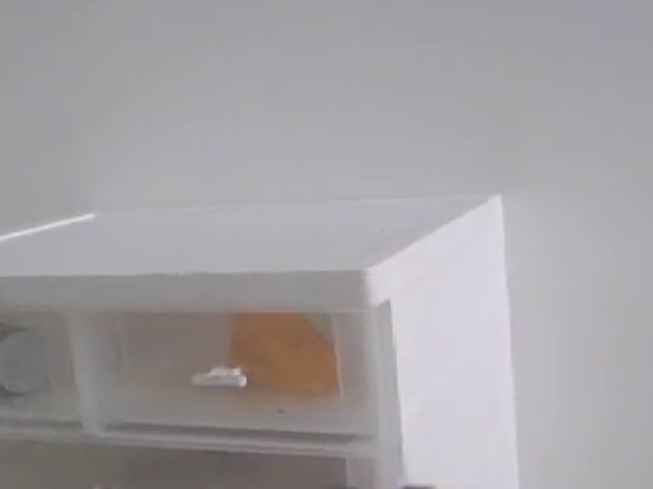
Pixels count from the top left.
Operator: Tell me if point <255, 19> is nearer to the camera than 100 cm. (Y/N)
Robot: Y.
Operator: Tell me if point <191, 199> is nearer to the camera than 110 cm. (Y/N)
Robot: Y.
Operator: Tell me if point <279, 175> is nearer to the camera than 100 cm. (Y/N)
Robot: Y.
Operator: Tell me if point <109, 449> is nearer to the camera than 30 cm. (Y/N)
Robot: N.
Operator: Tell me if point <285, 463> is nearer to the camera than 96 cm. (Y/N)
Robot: Y.
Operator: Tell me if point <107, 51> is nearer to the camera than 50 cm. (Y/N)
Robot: N.
